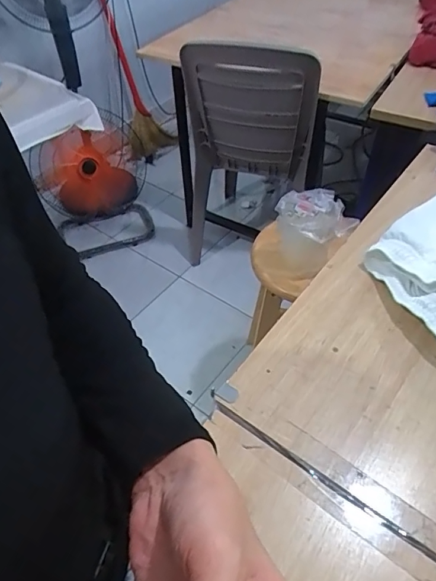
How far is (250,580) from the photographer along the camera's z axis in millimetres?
242

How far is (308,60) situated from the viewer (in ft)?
4.13

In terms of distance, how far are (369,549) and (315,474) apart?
0.09 metres

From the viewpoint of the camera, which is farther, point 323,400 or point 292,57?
point 292,57

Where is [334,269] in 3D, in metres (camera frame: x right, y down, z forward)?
(0.194, -0.035, 0.755)

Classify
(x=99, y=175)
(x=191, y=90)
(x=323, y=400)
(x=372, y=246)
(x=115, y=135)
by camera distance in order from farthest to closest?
(x=115, y=135) > (x=99, y=175) > (x=191, y=90) > (x=372, y=246) > (x=323, y=400)

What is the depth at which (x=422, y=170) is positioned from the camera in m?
0.95

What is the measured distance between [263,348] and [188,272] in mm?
1328

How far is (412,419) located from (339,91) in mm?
1065

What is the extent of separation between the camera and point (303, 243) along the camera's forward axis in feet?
3.35

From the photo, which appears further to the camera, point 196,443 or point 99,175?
point 99,175

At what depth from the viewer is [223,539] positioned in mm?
229

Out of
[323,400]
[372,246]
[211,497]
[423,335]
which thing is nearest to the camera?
[211,497]

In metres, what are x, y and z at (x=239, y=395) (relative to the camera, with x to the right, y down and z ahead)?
(0.028, 0.137, 0.594)

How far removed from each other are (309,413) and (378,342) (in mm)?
157

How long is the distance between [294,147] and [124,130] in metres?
1.28

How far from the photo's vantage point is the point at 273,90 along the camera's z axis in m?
1.36

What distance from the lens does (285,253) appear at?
3.427 feet

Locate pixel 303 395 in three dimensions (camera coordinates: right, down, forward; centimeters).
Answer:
(10.9, 13.5, 59.0)

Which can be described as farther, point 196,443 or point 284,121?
point 284,121

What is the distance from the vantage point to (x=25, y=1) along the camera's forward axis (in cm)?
161.9

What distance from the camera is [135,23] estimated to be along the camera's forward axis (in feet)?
7.94

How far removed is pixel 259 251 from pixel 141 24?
6.582 feet
